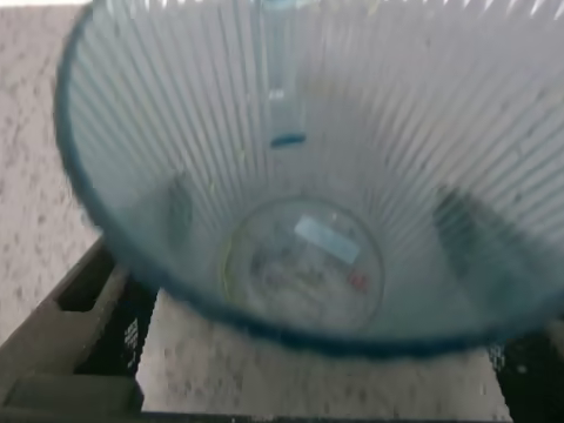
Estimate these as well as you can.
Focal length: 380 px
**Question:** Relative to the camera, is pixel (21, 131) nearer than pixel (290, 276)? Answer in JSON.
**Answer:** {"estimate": false}

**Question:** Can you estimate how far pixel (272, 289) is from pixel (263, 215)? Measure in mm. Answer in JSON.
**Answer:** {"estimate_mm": 31}

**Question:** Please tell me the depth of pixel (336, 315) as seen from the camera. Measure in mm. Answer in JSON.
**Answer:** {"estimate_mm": 142}

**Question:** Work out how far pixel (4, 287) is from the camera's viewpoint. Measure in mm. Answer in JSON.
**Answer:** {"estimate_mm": 147}

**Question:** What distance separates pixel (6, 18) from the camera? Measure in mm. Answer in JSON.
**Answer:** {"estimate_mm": 216}

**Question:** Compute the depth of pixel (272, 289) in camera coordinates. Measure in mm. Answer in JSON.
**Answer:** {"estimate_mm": 146}

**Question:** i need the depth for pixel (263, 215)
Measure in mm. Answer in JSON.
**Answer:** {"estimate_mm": 158}

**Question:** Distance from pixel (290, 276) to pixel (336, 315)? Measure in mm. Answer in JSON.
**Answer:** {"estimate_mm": 22}

